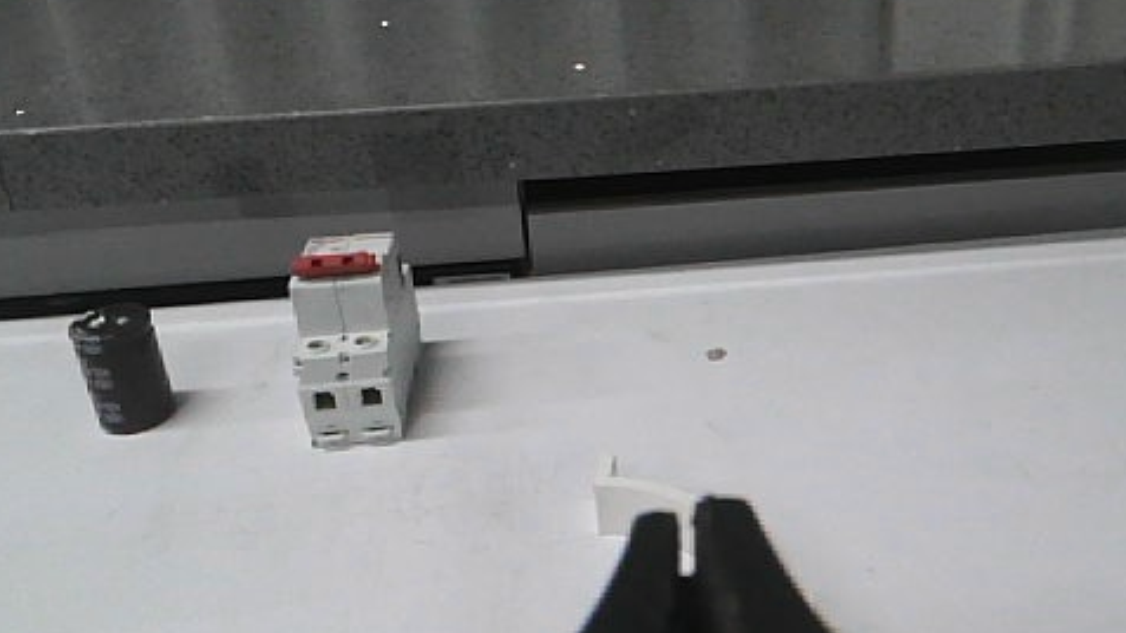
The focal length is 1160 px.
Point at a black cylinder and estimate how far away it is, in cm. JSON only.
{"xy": [114, 341], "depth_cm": 46.2}
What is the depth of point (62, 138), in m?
0.524
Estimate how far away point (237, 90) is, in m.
0.565
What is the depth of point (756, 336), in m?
0.529
